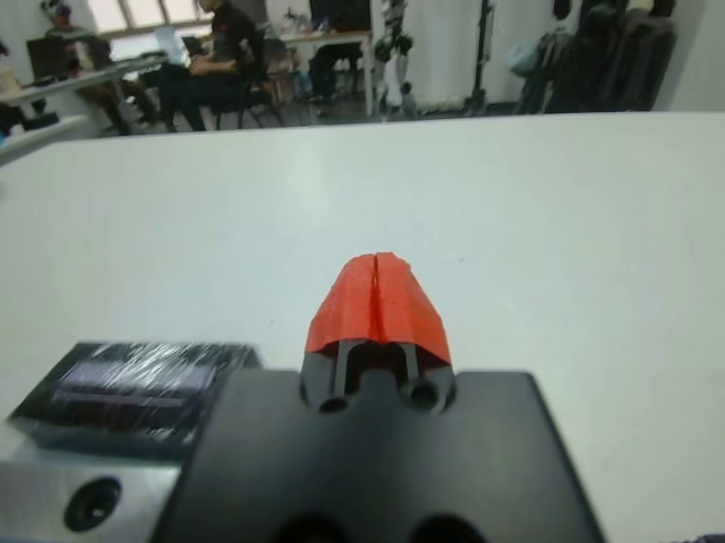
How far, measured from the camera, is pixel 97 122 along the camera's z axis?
9.398 feet

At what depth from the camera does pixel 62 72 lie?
2.377 m

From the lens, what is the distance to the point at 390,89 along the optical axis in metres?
2.994

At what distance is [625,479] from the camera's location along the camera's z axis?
0.448 ft

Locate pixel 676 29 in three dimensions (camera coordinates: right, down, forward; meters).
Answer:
(1.616, -1.403, 1.711)

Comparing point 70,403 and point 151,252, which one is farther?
point 151,252

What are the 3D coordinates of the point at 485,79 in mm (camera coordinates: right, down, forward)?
(996, -1900, 2999)

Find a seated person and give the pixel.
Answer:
(227, 57)

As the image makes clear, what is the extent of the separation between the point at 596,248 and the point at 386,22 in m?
3.278

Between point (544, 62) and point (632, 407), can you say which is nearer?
point (632, 407)

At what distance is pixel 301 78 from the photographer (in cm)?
356.9

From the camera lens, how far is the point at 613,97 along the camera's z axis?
1913 mm

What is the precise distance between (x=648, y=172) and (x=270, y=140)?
53.6 centimetres

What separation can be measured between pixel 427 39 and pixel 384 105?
26.12 inches

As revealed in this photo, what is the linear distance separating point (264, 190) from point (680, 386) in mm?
409

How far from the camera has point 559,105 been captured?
1999mm

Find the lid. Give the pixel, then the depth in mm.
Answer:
(141, 373), 172 mm

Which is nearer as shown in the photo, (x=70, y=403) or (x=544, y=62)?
(x=70, y=403)

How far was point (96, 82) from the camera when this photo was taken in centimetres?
246.8
